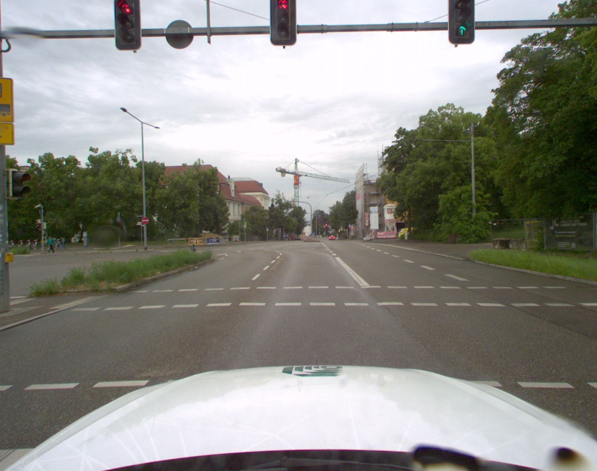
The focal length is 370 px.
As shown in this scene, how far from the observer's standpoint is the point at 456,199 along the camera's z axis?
34557 millimetres

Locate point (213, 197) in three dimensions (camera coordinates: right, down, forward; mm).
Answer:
(-13494, -5960, 58857)

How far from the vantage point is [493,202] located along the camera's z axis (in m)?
39.3

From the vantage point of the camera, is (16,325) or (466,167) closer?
(16,325)

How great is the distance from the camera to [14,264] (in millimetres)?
24145

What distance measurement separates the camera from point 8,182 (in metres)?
52.2

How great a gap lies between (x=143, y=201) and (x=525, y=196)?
155 feet

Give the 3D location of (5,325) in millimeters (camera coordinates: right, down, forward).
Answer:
(-5009, 1518, 6482)

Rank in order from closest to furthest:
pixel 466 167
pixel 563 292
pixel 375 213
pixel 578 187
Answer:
pixel 563 292 → pixel 578 187 → pixel 466 167 → pixel 375 213

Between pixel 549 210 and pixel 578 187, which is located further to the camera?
pixel 549 210

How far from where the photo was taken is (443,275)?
39.8 feet

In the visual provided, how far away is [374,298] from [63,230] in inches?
2090

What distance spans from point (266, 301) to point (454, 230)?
29.8 meters

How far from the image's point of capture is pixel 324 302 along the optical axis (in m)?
7.70

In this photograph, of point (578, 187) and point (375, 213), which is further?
point (375, 213)

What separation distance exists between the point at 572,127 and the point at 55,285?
61.9 feet

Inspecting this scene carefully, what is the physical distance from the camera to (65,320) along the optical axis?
687 cm

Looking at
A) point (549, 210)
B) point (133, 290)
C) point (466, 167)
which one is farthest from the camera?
point (466, 167)

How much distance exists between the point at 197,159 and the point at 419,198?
35475mm

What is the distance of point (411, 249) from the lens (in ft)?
86.0

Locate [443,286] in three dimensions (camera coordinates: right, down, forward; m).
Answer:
(3.83, 1.32, 9.67)

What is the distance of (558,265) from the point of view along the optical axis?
11723 mm

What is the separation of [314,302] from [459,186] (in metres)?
31.3
